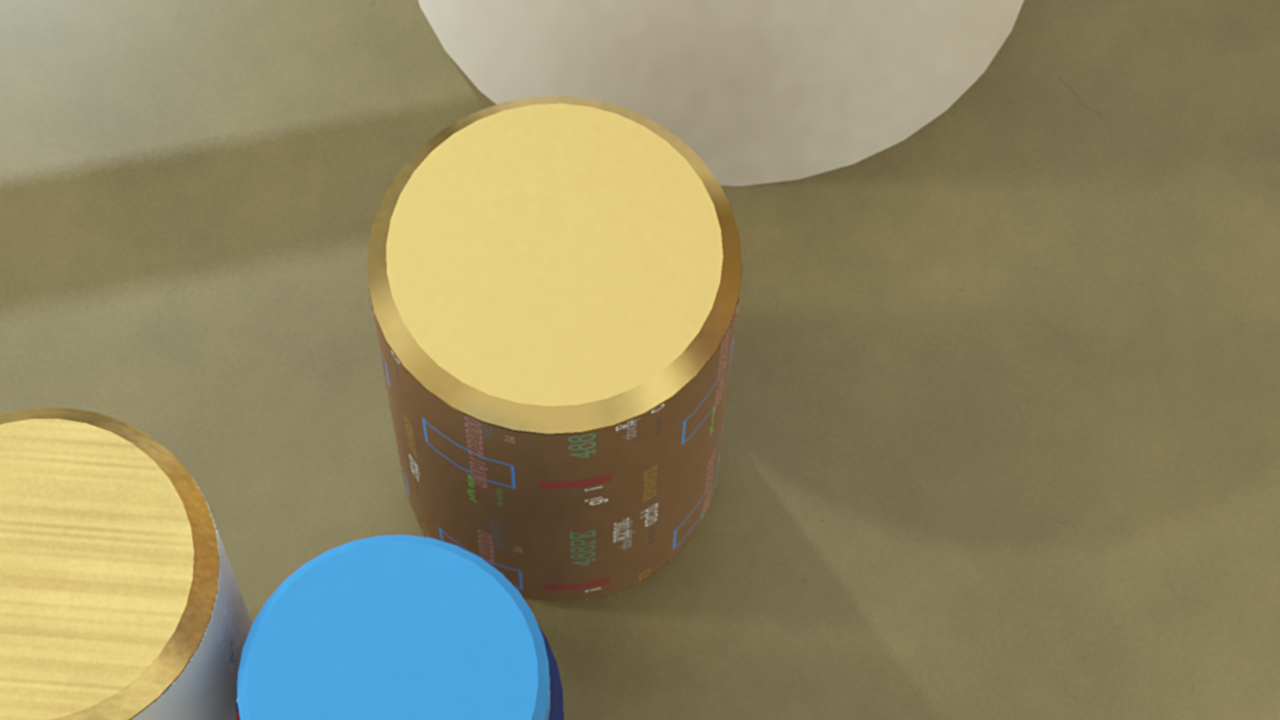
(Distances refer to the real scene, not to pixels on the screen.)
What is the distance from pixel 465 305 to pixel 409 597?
62 millimetres

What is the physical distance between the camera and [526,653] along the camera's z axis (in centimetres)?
47.8

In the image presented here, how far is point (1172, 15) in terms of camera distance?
66.9cm

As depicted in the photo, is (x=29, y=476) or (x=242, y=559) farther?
(x=242, y=559)

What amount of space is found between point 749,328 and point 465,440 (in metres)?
0.129

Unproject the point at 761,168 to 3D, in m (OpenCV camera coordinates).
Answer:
(0.029, -0.046, 0.640)

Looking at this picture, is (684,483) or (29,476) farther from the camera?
(684,483)

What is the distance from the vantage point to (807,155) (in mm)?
637

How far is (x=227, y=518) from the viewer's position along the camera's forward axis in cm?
61.0

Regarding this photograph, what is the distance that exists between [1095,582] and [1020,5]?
0.490 feet

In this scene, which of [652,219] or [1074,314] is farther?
[1074,314]

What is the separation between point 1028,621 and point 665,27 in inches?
6.25

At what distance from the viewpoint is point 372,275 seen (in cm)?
51.7

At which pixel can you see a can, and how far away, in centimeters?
[557, 340], 50.9 centimeters

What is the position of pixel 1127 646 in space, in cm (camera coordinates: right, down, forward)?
(11.1, 6.5, 60.1)

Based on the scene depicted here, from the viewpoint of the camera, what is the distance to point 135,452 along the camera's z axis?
1.593 ft

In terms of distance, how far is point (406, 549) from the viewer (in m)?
0.486

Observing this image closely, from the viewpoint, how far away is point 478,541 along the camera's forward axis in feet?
1.883
